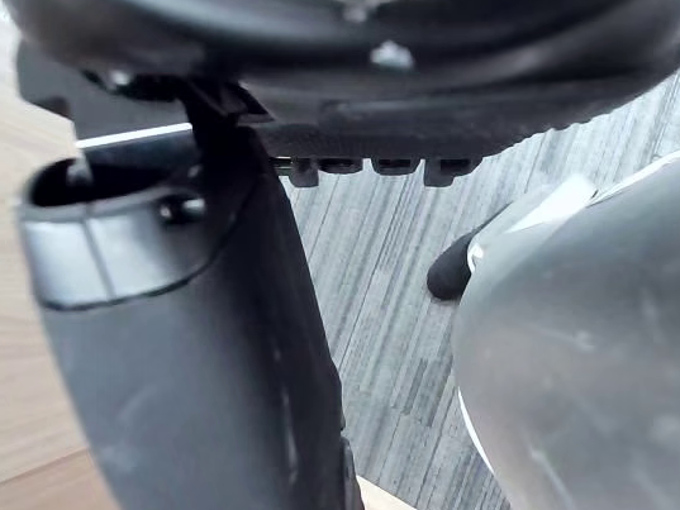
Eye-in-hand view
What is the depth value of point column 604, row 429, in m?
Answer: 0.084 m
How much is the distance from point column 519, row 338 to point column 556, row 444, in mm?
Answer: 29 mm
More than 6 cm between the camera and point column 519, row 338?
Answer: yes
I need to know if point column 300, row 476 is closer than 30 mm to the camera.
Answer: no
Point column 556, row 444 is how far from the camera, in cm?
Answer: 9.8 cm
